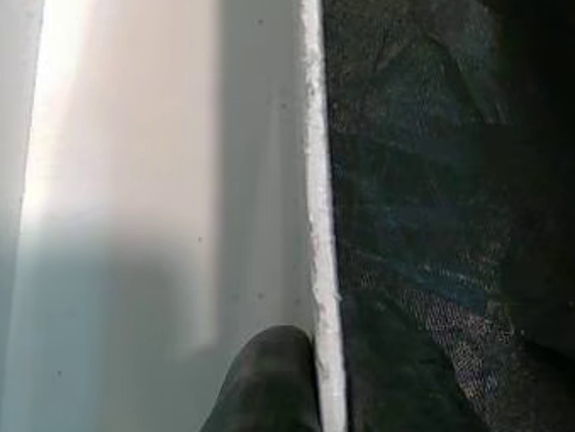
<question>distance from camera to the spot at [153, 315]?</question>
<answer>0.155 m.</answer>
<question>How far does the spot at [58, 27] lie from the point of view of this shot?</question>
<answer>0.198 m.</answer>
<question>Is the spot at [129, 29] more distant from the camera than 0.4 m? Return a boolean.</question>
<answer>False</answer>
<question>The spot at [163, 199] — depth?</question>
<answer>0.168 m.</answer>
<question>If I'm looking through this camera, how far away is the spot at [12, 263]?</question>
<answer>0.167 m.</answer>
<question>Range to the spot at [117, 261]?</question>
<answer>0.164 m.</answer>
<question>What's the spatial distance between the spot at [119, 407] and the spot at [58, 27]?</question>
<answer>0.113 m.</answer>
